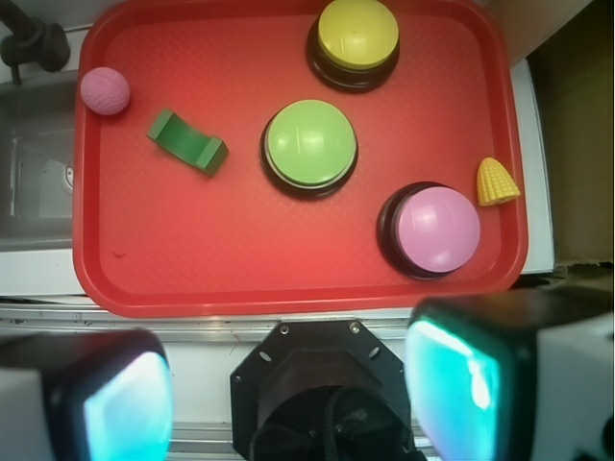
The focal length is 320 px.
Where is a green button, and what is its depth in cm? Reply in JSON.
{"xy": [310, 146], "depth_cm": 26.6}
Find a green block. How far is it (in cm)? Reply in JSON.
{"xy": [188, 140], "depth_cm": 27.6}
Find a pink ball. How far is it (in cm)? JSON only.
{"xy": [105, 90], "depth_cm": 25.8}
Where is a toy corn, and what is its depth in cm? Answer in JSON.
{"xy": [498, 181], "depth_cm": 27.4}
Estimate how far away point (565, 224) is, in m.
0.285
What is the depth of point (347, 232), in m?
0.288
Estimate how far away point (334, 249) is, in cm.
28.7
